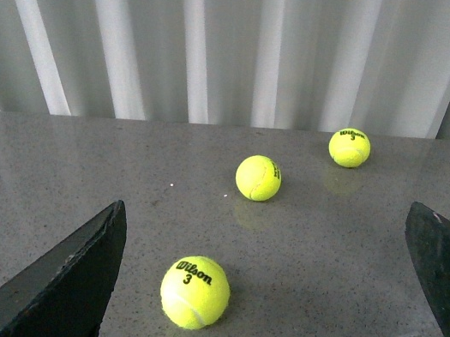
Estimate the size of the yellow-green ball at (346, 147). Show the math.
Actual size ≈ 6.6 cm
Opposite edges: (329, 147), (369, 147)
Apparent size = 369 − 329 = 40 px
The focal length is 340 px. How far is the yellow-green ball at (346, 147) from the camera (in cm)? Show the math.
Depth = focal length × actual size ÷ apparent size = 340 × 6.6 ÷ 40 = 56.1 cm
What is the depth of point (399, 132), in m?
0.719
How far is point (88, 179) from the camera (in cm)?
53.5
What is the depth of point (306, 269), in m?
0.410
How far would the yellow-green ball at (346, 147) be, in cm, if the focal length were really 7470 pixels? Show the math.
Depth = focal length × actual size ÷ apparent size = 7470 × 6.6 ÷ 40 = 1232.5 cm
